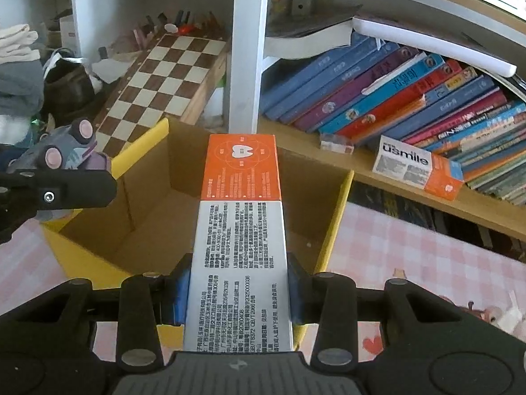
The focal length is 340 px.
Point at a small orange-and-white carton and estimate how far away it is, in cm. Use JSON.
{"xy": [417, 165], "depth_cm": 43.9}
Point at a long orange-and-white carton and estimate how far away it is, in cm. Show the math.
Location: (241, 218)
Edges: (193, 245), (285, 241)
Size in pixels = √((285 − 193)² + (245 − 241)²) = 92 px
Real size ≈ 3.6 cm
Distance from the camera = focal length × real size ÷ size in pixels = 340 × 3.6 ÷ 92 = 13.3 cm
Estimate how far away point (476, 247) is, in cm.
41.4
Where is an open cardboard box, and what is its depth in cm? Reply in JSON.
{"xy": [140, 223], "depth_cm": 42.8}
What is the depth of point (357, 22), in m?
0.333
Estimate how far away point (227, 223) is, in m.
0.137
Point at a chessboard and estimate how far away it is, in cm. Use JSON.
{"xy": [162, 84], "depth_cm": 49.6}
